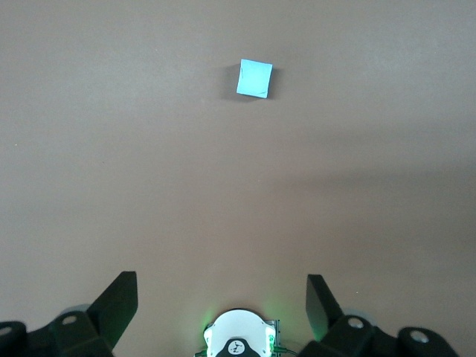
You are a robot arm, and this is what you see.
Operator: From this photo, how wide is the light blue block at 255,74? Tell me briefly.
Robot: That'd be about 5.6 centimetres.
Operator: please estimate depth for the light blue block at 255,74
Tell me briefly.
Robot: Its depth is about 54.0 centimetres.
